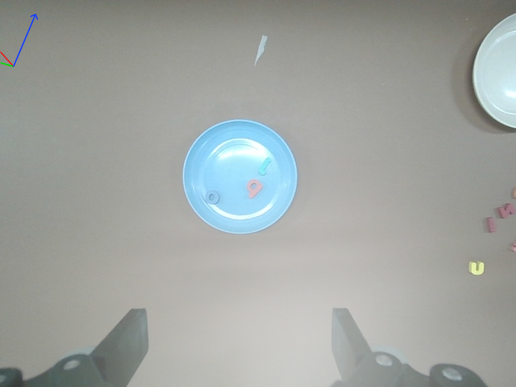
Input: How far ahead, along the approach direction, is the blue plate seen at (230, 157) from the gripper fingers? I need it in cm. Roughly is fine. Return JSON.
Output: {"estimate_cm": 40}
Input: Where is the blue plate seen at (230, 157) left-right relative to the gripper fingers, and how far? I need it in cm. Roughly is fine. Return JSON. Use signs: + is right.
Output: {"right_cm": -4}
